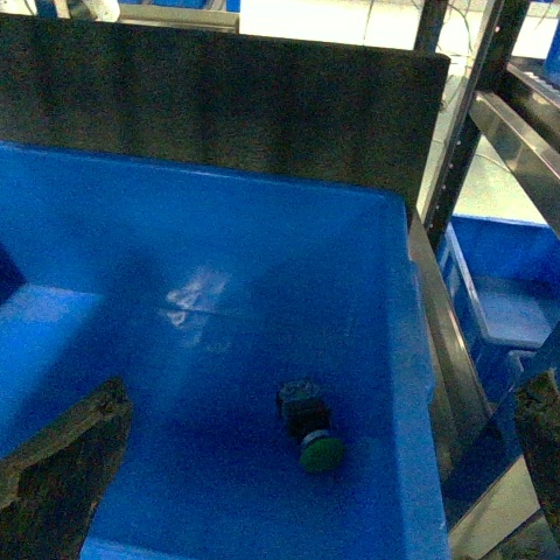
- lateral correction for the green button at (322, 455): right
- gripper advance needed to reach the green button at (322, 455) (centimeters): 17.0
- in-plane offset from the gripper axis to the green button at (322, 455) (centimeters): 2.3 to the right / 21.9 down
